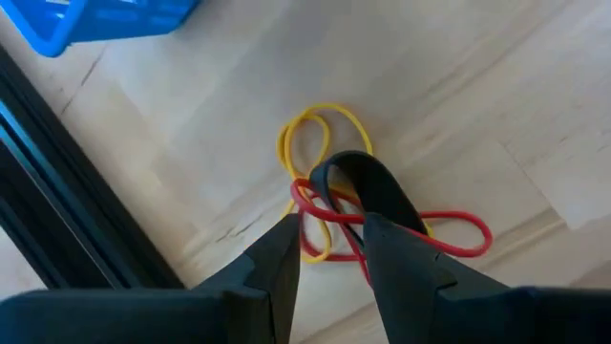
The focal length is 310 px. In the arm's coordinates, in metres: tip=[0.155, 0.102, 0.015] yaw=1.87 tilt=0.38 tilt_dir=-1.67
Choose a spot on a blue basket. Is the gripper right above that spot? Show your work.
Blue basket: at (50, 27)
Spot straight below the gripper: (347, 214)
Error right in the image ~ -0.092 m
Error up in the image ~ 0.068 m
Image right, in the arm's axes = (cos(yaw), sin(yaw)) = (cos(1.87), sin(1.87)) = (-0.295, 0.956)
Image up, in the arm's axes = (-sin(yaw), cos(yaw)) = (-0.956, -0.295)
Move = error right * image right + error up * image up = -0.092 * (-0.295, 0.956) + 0.068 * (-0.956, -0.295) = (-0.038, -0.108) m
New position = tip + move = (0.155, 0.102) + (-0.038, -0.108) = (0.117, -0.006) m
Length of the move = sqrt((-0.038)**2 + (-0.108)**2) = 0.114 m
Lined up (within 0.02 m)? 0.114 >= 0.02, so no
